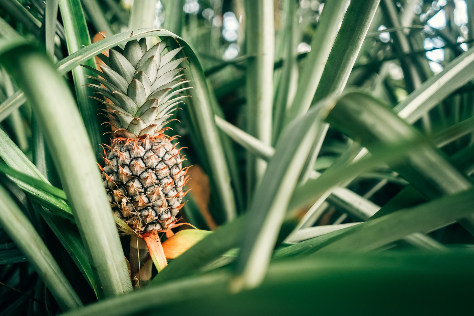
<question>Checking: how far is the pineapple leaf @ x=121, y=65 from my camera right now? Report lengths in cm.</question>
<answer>34.3</answer>
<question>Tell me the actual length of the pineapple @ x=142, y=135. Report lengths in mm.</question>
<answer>234</answer>
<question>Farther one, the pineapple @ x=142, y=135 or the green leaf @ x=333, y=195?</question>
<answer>green leaf</answer>
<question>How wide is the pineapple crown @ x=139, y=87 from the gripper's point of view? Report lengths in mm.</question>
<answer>125</answer>
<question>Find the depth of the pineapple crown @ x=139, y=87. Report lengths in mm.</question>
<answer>339</answer>
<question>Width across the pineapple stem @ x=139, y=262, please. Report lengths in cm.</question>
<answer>2.7</answer>
